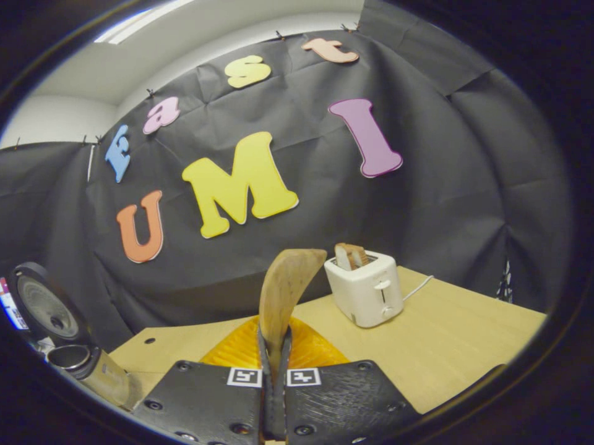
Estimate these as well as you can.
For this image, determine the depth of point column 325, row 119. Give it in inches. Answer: The camera is 22.7 inches from point column 325, row 119.
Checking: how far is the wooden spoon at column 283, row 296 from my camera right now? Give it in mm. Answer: Roughly 99 millimetres.
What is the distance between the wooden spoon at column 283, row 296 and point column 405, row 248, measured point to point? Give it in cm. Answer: I get 63.4 centimetres.
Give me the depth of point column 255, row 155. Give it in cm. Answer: 60.3 centimetres from the camera.
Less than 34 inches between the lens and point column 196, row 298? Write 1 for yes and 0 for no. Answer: 1
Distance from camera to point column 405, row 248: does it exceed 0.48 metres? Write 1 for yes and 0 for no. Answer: 1
